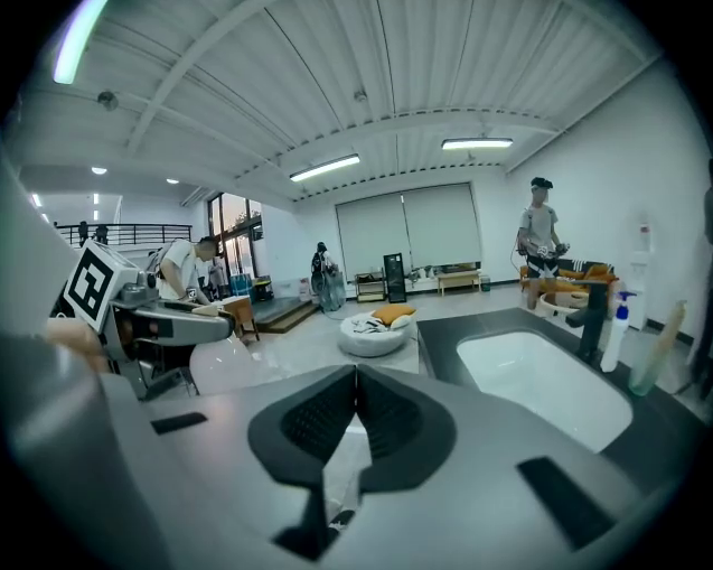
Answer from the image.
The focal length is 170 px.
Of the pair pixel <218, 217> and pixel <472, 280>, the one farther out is pixel <218, 217>.
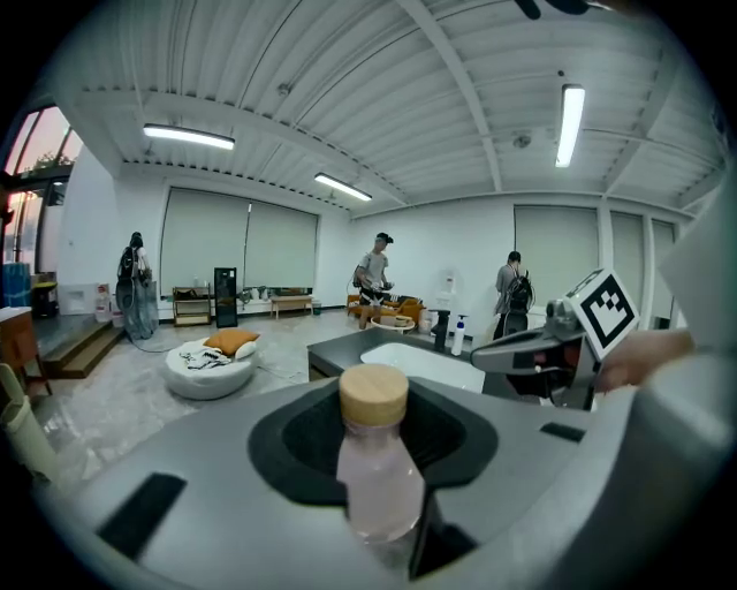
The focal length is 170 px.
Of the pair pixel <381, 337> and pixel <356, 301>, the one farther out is pixel <356, 301>.
